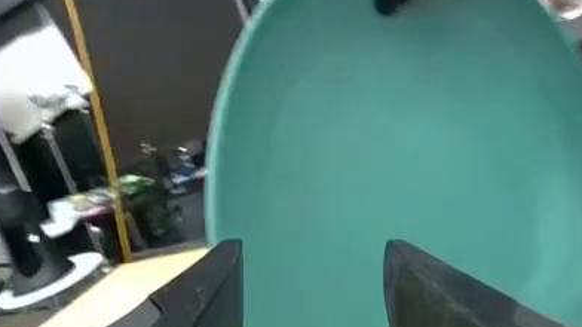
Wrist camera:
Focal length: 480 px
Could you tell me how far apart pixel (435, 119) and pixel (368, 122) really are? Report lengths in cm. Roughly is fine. approximately 4 centimeters
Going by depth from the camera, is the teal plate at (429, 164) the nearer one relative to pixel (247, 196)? nope
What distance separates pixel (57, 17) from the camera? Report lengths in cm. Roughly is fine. approximately 310 centimeters
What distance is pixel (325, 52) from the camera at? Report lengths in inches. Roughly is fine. approximately 9 inches
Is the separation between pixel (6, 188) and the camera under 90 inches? yep
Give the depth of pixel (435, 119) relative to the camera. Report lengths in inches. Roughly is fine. approximately 10 inches
